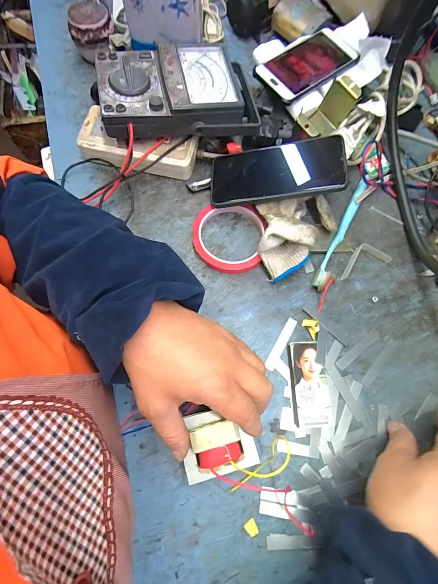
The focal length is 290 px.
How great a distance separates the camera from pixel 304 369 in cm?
31.8

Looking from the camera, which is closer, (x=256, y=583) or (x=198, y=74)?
(x=256, y=583)

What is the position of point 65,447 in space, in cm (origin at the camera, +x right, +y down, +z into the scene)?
(-10.0, 10.2, 19.0)

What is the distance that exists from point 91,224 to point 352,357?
0.318 m

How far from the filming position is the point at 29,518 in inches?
6.37

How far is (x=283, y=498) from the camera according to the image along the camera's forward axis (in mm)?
284

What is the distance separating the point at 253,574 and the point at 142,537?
0.110m

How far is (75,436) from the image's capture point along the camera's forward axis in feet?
0.646

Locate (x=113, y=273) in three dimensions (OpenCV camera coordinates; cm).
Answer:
(-8.4, -1.5, 23.7)

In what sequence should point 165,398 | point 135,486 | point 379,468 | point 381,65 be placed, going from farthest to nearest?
point 381,65 → point 135,486 → point 379,468 → point 165,398

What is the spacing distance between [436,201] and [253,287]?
0.287 metres

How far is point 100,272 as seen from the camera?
236mm

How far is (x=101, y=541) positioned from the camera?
19.2 centimetres

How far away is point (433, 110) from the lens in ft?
1.483

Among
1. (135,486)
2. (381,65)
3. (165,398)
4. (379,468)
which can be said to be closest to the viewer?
(165,398)

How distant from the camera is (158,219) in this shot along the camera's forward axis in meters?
0.388

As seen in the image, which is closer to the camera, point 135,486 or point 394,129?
point 135,486

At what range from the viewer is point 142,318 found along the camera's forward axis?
21.6 cm

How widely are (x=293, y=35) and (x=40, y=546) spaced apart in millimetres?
673

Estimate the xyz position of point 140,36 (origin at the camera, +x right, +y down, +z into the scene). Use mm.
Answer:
(-109, -356, 421)

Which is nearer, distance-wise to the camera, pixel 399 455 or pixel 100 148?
pixel 399 455

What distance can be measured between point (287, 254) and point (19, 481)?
1.021ft

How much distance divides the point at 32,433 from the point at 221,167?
365mm
